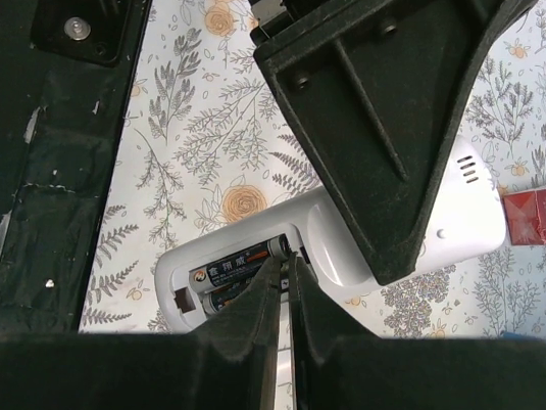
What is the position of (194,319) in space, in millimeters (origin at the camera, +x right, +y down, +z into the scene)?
(-32, 47, 165)

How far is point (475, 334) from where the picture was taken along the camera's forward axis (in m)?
0.39

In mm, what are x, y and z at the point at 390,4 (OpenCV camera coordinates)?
(32, -55, 110)

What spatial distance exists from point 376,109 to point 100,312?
28.6 cm

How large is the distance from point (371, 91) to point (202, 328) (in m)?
0.09

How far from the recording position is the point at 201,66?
1.207 ft

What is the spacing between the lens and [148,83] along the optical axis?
1.168 ft

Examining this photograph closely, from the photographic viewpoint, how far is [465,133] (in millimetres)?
418

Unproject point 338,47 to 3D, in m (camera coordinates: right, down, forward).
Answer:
(0.019, -0.045, 0.116)

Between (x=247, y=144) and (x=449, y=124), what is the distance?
0.857ft

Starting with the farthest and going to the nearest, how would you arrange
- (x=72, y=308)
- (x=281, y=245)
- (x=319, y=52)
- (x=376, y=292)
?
1. (x=376, y=292)
2. (x=72, y=308)
3. (x=281, y=245)
4. (x=319, y=52)

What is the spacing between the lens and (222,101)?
0.37 meters

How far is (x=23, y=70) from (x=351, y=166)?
32.5 centimetres

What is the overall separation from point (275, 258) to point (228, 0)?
317 millimetres

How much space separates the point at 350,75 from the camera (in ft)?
0.39

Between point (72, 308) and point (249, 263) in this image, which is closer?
point (249, 263)

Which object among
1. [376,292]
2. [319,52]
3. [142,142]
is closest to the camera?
[319,52]

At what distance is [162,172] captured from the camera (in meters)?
0.35

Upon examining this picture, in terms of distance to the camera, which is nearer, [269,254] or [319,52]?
[319,52]

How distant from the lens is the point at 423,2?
0.382 ft

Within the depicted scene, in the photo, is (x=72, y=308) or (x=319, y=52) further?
(x=72, y=308)

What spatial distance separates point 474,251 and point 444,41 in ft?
0.23

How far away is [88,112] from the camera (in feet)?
1.13
